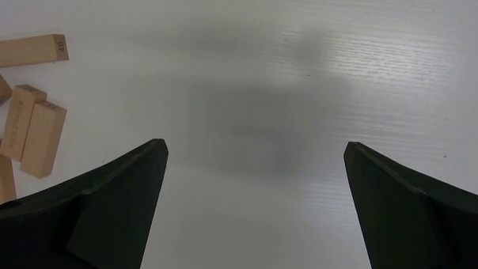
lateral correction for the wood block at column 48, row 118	Left
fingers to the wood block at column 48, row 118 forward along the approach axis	10.6 centimetres
